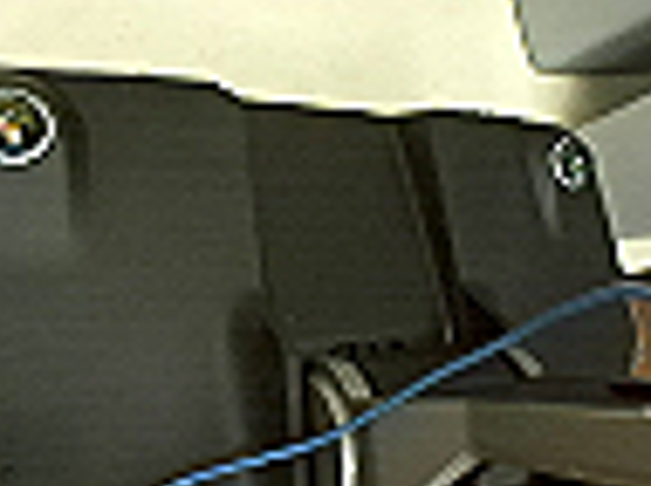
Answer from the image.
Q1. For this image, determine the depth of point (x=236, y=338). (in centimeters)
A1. 46.0

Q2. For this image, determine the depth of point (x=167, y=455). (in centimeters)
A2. 42.4

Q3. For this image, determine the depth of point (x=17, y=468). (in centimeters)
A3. 39.2

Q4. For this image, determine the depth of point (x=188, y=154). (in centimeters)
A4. 49.8

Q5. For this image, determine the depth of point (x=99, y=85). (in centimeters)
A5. 48.5

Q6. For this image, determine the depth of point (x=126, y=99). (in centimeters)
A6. 49.1

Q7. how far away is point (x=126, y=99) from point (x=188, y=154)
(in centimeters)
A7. 6.1

